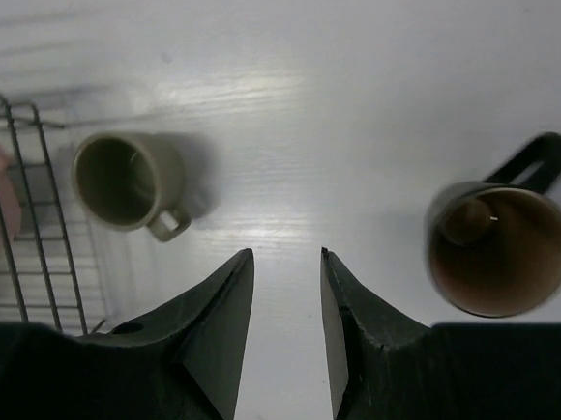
lens-to-surface at x=299, y=204 distance:
281 mm.
range the surface at x=267, y=12 to the surface at x=299, y=204:
133 mm.
range the surface at x=41, y=314 to the surface at x=245, y=102:
283 mm.
viewer distance to the surface at x=302, y=123:
266 mm.
the surface at x=267, y=12 range from camera:
255 mm.
deeper of the surface at x=161, y=181 and the surface at x=127, y=189:
The surface at x=127, y=189.
viewer distance to the surface at x=245, y=102:
273 mm.
